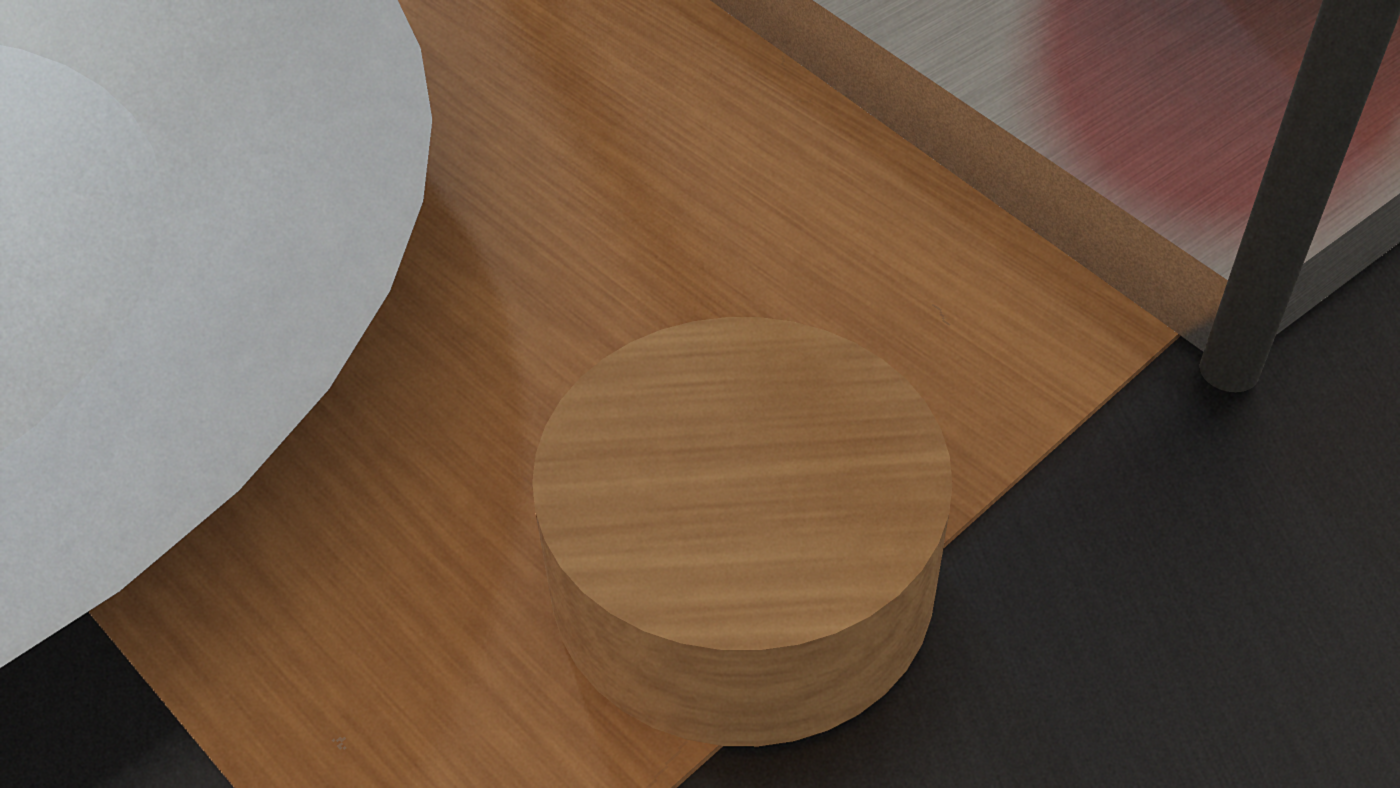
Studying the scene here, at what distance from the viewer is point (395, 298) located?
0.755 feet

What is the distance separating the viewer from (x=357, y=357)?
8.76 inches

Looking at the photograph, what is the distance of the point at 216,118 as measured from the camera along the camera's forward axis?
246mm

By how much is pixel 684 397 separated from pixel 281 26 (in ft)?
0.36

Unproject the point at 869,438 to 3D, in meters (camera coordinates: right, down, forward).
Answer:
(0.020, 0.005, 0.183)

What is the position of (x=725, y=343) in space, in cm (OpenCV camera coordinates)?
(0.3, -0.6, 19.3)

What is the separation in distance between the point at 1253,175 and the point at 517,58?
0.407ft

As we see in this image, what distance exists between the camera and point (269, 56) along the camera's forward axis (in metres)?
0.25

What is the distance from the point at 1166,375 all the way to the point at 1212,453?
1.5 centimetres

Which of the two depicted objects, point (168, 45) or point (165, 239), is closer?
point (165, 239)

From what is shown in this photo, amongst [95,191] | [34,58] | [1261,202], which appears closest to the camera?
[1261,202]

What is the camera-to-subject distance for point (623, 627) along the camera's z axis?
16.8 centimetres

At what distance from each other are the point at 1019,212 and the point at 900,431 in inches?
2.67

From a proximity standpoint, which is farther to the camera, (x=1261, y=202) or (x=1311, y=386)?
(x=1311, y=386)

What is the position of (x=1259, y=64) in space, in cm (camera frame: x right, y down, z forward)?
(8.7, -5.1, 23.9)

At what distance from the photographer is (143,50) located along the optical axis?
0.26 meters

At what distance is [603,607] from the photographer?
0.552 feet

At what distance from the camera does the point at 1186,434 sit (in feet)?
0.69

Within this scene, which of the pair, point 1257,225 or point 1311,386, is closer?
point 1257,225

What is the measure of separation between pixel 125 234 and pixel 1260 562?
17.1 centimetres

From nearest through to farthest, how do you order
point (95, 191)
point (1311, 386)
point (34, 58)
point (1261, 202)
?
1. point (1261, 202)
2. point (1311, 386)
3. point (95, 191)
4. point (34, 58)

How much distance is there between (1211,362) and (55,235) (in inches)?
6.81

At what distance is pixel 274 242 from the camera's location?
221 millimetres
